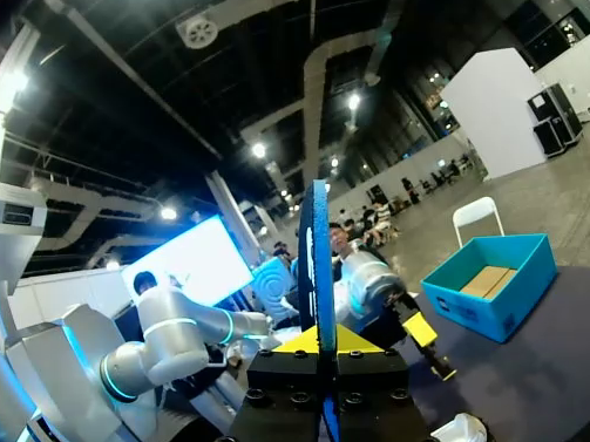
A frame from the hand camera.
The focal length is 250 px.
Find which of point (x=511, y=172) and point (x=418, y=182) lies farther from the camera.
point (x=418, y=182)
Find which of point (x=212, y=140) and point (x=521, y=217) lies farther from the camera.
point (x=212, y=140)
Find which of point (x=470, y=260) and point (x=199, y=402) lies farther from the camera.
point (x=199, y=402)
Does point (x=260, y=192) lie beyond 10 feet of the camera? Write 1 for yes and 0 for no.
1
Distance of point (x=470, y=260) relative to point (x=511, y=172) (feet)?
~18.0 feet
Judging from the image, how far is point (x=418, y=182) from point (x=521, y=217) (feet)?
~16.5 feet
